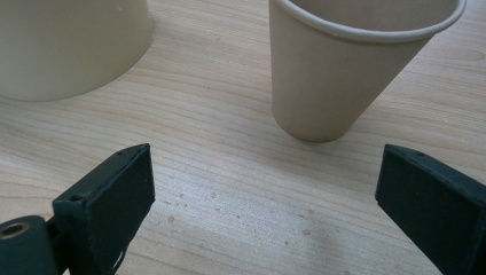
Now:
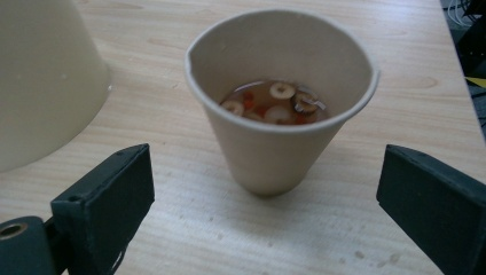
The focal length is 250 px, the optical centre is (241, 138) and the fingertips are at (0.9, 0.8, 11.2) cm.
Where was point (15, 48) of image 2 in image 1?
out of view
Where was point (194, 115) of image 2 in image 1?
[239, 66]
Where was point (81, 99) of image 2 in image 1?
[130, 38]
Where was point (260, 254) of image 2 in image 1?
[306, 193]
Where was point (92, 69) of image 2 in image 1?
[142, 11]
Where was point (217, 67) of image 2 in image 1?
out of view
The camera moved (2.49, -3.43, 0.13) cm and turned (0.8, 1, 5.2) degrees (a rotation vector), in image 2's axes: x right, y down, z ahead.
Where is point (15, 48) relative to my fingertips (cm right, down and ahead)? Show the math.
Match in image 1: out of view, so can't triangulate
Estimated depth ≈ 13.0 cm
Right of the camera = (x − centre x) × depth / focal length = (15 − 241) × 13.0 / 250 = -11.8 cm
Down from the camera = (y − centre y) × depth / focal length = (48 − 138) × 13.0 / 250 = -4.7 cm
From the fingertips = (right, down, depth) − fingertips = (-11.8, -4.7, 13.0) − (0.9, 0.8, 11.2) = (-12.7, -5.5, 1.8) cm
Between the fingers? no
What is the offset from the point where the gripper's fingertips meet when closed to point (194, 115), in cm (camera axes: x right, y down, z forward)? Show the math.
Match in image 1: (239, 66)
Lens distortion: small
Without the rotation = (239, 66) rotated by (-0.8, -1, -5.2) degrees = (228, 70)
Shift in y = 70 − 115 = -45 px
Pixels from centre = 70 − 138 = -68 px
Depth = (focal length × move down − pixels from centre × move ahead) / shift = (250 × (-3.43) − (-68) × 0.13) / (-45) = (-857.5 − (-8.84)) / (-45) = -848.66 / (-45) = 18.9 cm
Right of the camera = (x − centre x) × depth / focal length = (194 − 241) × 18.9 / 250 = -3.6 cm
Down from the camera = (y − centre y) × depth / focal length = (115 − 138) × 18.9 / 250 = -1.7 cm
From the fingertips = (right, down, depth) − fingertips = (-3.6, -1.7, 18.9) − (0.9, 0.8, 11.2) = (-4.5, -2.5, 7.7) cm
Between the fingers? no
